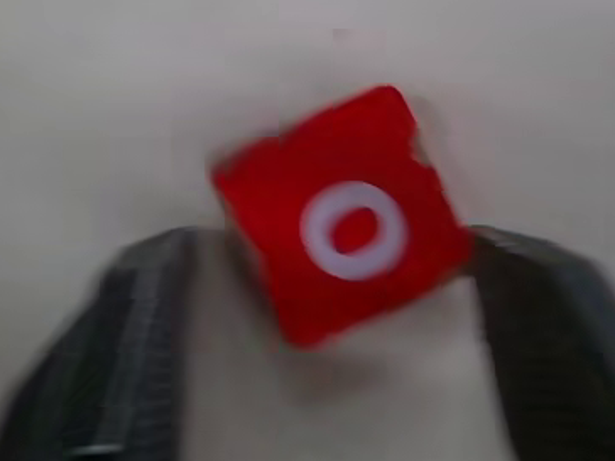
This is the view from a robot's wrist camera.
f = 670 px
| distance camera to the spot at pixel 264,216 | 97 millimeters |
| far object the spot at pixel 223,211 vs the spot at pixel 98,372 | The spot at pixel 223,211 |
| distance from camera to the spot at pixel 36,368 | 69 millimeters |
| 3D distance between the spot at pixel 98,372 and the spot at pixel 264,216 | 38 millimeters |
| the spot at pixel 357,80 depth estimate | 106 millimeters |
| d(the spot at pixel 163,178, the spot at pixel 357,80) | 34 millimeters |
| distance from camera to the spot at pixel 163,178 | 99 millimeters |
